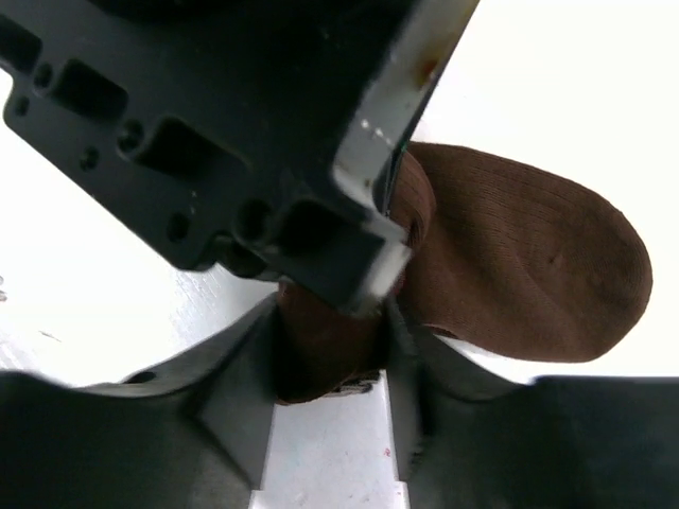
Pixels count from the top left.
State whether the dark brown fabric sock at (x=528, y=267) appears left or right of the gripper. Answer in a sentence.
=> I'd say right.
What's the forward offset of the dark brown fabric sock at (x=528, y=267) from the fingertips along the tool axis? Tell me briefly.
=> 0.021 m or so.
